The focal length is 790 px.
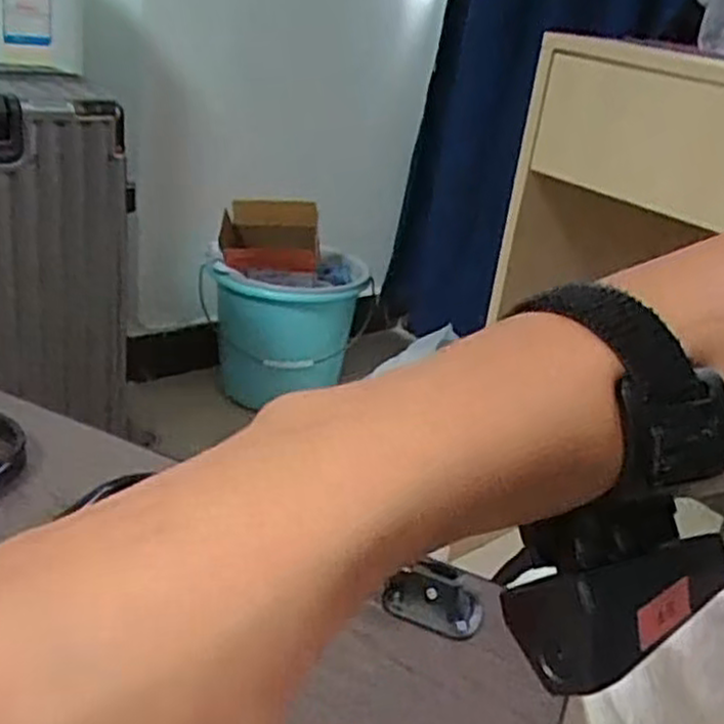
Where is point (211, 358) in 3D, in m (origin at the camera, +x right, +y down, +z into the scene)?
(-0.309, -0.008, 1.629)

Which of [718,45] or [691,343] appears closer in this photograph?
[691,343]

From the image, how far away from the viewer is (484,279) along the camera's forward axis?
1936mm

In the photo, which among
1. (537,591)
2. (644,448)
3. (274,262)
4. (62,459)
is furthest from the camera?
(274,262)

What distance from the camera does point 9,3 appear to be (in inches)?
45.60

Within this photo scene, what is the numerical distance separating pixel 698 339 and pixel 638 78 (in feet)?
2.669

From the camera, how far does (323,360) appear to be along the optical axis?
1524 millimetres

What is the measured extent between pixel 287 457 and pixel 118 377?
143.6 cm

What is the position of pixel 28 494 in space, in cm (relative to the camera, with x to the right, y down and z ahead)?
(-23.4, 9.2, 56.3)

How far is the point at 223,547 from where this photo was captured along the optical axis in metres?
0.150

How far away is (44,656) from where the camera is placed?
131mm

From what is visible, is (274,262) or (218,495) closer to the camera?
(218,495)

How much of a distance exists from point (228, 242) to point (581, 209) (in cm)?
61.2

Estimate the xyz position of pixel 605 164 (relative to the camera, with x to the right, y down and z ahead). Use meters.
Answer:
(0.315, -0.256, 1.002)

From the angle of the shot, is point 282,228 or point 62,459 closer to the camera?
point 62,459

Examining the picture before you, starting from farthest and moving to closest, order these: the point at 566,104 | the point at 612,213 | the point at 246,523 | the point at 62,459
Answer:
the point at 612,213 → the point at 566,104 → the point at 62,459 → the point at 246,523

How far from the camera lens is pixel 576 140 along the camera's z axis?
3.134 feet

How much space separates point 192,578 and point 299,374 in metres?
1.393

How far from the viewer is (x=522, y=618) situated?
221mm

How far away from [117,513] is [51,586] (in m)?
0.019

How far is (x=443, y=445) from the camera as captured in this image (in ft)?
0.578

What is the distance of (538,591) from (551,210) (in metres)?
0.877

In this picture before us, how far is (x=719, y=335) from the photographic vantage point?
0.707 ft
